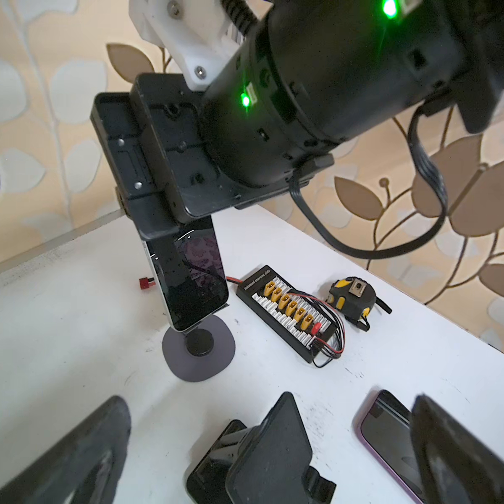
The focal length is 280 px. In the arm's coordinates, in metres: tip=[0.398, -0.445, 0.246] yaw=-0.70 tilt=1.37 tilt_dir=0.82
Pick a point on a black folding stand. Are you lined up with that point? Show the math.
Black folding stand: pixel (261, 458)
Where the gripper would land if lowered vertically: below the image
Error right in the image ≈ 0.020 m
Error up in the image ≈ 0.022 m
Image right, in the arm's axes = (cos(yaw), sin(yaw)) = (cos(-0.70), sin(-0.70)) = (0.765, -0.644)
Image up, in the arm's axes = (-sin(yaw), cos(yaw)) = (0.644, 0.765)
Move = error right × image right + error up × image up = 0.020 × (0.765, -0.644) + 0.022 × (0.644, 0.765) = (0.029, 0.004) m
Goal = tip + move = (0.398, -0.445) + (0.029, 0.004) = (0.427, -0.441) m
Length of the move = √(0.029² + 0.004²) = 0.029 m
Lined up (within 0.02 m)? 0.029 ≥ 0.02, so no
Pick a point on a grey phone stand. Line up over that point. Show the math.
Grey phone stand: pixel (205, 365)
Where the gripper would land if lowered vertically: below the image
Error right in the image ≈ -0.026 m
Error up in the image ≈ 0.139 m
Image right, in the arm's axes = (cos(yaw), sin(yaw)) = (cos(-0.70), sin(-0.70)) = (0.765, -0.644)
Image up, in the arm's axes = (-sin(yaw), cos(yaw)) = (0.644, 0.765)
Move = error right × image right + error up × image up = -0.026 × (0.765, -0.644) + 0.139 × (0.644, 0.765) = (0.070, 0.123) m
Goal = tip + move = (0.398, -0.445) + (0.070, 0.123) = (0.468, -0.322) m
Length of the move = √(0.070² + 0.123²) = 0.142 m
Lined up before the move (within 0.02 m)? 0.142 ≥ 0.02, so no
